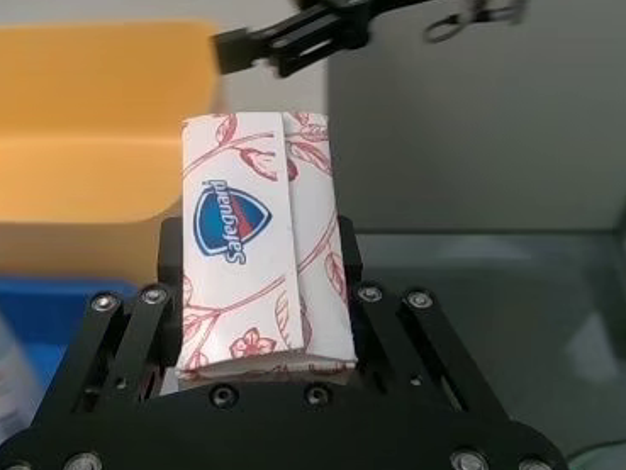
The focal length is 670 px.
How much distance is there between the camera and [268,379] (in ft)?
0.48

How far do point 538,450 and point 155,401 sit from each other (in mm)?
65

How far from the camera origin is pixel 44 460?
10.7 centimetres

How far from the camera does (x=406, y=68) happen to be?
38.65 inches

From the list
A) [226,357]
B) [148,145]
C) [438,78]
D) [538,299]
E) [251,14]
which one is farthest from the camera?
[538,299]

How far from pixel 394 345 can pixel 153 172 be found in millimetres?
413

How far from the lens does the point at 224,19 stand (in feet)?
2.26

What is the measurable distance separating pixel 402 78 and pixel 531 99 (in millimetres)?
201

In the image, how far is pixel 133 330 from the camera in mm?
143

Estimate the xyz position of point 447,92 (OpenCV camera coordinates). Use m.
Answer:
(0.200, -0.217, 1.021)

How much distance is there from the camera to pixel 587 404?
3.774 ft

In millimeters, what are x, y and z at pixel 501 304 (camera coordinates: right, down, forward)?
(338, 123, 1282)

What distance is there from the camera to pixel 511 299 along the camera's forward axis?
4.235 feet

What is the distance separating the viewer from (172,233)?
6.29 inches

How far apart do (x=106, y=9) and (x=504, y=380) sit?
0.87 m

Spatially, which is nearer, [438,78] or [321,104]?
[321,104]

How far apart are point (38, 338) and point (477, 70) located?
0.76m

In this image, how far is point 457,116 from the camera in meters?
1.06

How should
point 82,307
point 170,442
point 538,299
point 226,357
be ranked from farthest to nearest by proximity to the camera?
1. point 538,299
2. point 82,307
3. point 226,357
4. point 170,442

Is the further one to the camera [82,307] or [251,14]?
[251,14]

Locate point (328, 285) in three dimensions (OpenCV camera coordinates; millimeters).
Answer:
(3, 11, 148)

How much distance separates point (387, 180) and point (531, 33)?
0.34m

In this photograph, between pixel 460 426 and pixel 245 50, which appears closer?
pixel 460 426
